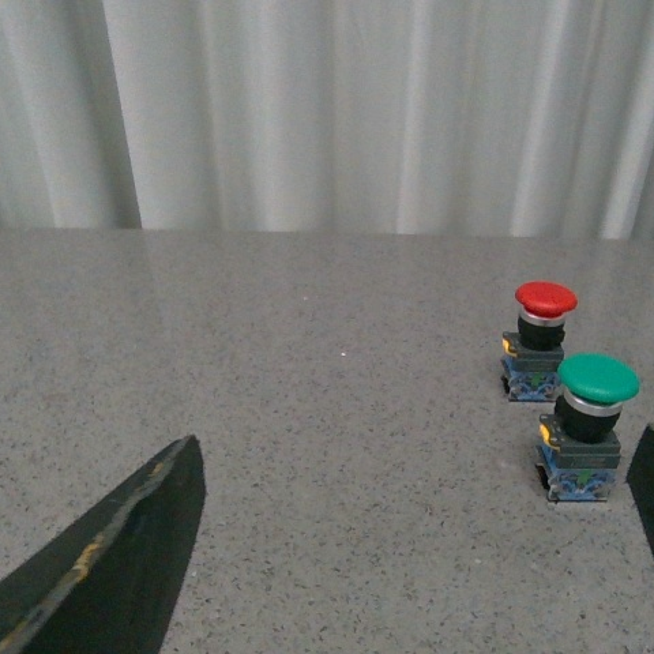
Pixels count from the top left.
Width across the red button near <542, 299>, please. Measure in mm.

Around 36 mm

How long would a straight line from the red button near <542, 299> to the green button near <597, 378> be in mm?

Around 87 mm

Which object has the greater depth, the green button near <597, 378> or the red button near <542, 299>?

The red button

